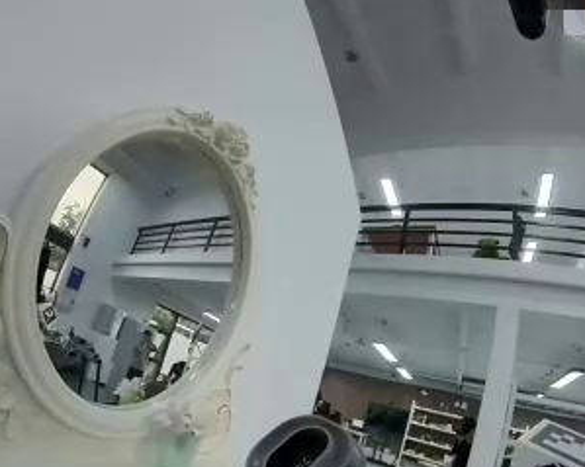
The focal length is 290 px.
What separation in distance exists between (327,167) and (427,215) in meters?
3.038

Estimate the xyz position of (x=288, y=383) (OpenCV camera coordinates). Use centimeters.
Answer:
(-1.4, 50.8, 91.4)

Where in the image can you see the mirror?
(128, 307)

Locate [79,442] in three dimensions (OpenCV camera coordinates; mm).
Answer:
(-367, 318, 341)

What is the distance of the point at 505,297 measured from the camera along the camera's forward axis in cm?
249.5

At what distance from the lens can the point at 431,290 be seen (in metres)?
2.957

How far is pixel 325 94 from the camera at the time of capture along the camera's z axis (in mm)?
1267

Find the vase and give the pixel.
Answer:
(175, 458)

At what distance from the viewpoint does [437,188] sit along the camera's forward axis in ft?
16.142

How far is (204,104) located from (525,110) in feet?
15.222

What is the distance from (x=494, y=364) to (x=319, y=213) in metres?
2.287

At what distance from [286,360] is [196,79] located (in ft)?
2.702

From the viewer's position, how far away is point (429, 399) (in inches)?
194.18

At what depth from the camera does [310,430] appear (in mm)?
143

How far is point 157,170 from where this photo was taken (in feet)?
1.985

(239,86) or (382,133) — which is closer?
(239,86)

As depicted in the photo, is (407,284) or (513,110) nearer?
(407,284)

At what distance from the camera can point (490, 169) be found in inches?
169.97

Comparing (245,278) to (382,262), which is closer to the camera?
(245,278)
